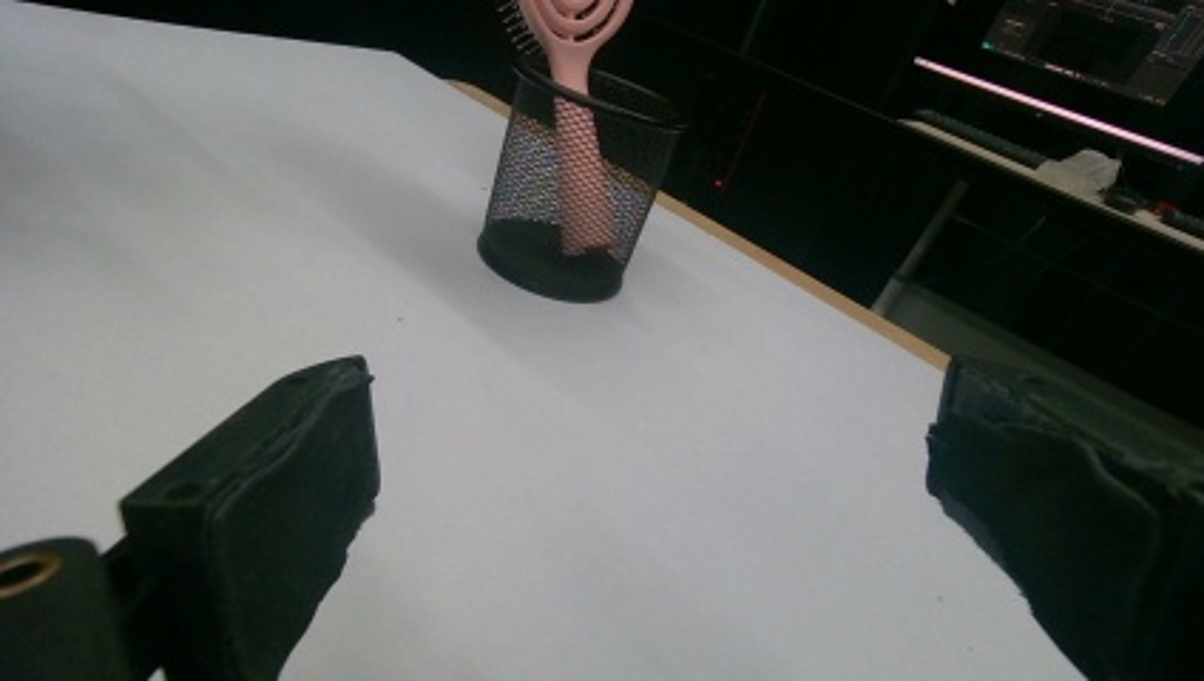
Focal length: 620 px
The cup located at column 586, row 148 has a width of 8 centimeters.
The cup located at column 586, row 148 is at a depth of 28 centimeters.
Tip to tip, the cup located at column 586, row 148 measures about 12 centimeters.
